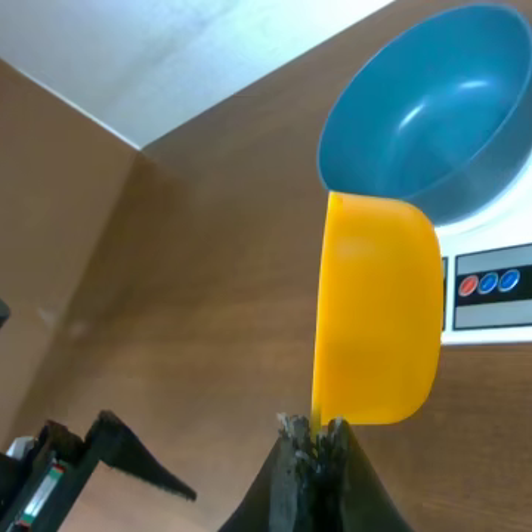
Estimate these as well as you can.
<question>how far is the scale located at (503,246) from the yellow plastic scoop located at (379,325) in real life
[A] 516 millimeters
[B] 1057 millimeters
[C] 252 millimeters</question>
<answer>[C]</answer>
<question>What is the longest measurement of the yellow plastic scoop?
[A] 51 millimeters
[B] 100 millimeters
[C] 26 millimeters</question>
<answer>[A]</answer>
